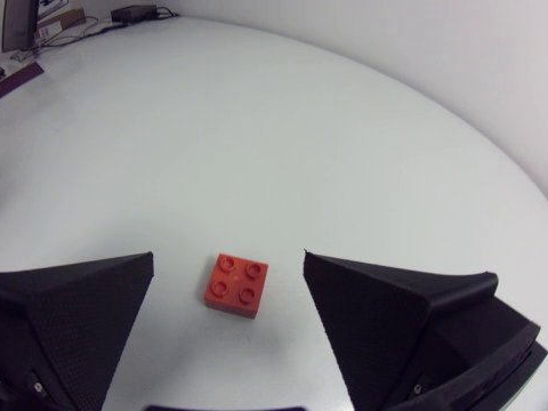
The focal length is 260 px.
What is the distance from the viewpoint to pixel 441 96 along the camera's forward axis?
0.426 m

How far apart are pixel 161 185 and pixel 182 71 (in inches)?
10.43

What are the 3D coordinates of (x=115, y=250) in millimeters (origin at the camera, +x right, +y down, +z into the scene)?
(-114, 35, 164)

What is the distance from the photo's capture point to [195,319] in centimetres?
14.5

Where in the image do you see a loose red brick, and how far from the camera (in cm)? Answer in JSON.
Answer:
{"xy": [236, 283], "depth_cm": 14.6}

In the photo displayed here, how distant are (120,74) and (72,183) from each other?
0.908 ft

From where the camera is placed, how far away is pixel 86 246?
0.160 meters

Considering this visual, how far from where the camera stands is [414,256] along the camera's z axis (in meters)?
0.194

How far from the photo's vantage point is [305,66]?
0.421 metres

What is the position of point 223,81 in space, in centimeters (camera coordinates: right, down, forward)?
(-7.0, -18.3, 34.7)

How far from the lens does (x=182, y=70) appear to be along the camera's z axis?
371 millimetres

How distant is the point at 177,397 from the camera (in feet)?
0.365

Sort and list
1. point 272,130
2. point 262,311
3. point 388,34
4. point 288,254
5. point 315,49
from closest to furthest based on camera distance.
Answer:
point 262,311 < point 288,254 < point 272,130 < point 388,34 < point 315,49

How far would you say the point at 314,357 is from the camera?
13.9cm

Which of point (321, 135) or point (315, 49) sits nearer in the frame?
point (321, 135)

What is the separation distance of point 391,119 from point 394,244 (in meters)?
0.218

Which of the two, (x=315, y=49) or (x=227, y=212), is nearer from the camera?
(x=227, y=212)

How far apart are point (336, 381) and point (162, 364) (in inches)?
4.11
